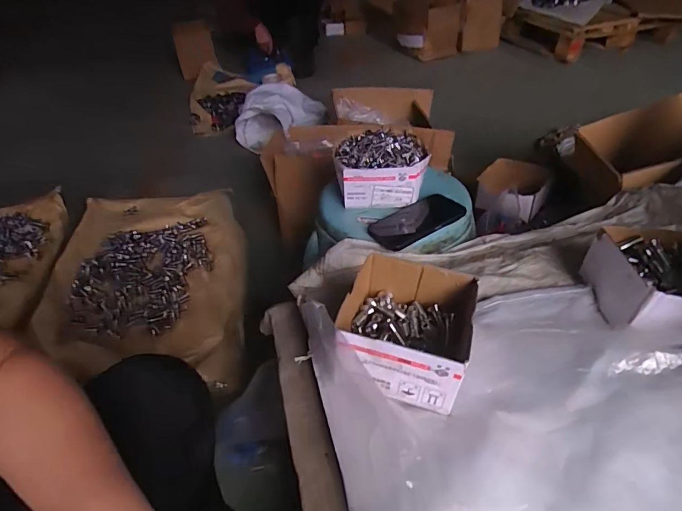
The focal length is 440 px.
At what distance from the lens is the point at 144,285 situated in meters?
1.134

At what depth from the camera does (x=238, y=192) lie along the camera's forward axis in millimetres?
2066

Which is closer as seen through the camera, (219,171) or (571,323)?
(571,323)

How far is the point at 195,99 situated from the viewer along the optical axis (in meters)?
2.371

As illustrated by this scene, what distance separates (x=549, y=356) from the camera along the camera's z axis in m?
0.491

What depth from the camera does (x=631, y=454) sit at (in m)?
0.411

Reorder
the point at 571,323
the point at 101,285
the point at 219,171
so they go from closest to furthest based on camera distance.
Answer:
the point at 571,323 → the point at 101,285 → the point at 219,171

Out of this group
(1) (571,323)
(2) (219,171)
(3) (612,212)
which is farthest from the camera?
(2) (219,171)

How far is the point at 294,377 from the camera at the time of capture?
1.736 ft

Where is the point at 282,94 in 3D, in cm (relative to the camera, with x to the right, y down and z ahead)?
(-23.0, -62.8, 168.7)

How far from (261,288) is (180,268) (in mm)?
288

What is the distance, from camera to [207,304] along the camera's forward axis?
1.058m

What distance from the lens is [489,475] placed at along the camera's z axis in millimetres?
395

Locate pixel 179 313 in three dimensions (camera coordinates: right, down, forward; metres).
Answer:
(-0.399, 0.143, 1.052)

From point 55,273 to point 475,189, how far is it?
115.5cm

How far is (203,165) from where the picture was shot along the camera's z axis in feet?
6.715

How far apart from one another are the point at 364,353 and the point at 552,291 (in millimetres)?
307

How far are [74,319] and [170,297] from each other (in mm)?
231

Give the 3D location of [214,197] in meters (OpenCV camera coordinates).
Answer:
(-0.441, -0.202, 1.489)

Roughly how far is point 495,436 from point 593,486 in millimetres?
85

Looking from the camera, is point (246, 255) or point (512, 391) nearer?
point (512, 391)

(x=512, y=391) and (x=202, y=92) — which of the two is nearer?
(x=512, y=391)

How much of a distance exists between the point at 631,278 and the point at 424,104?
1087 millimetres
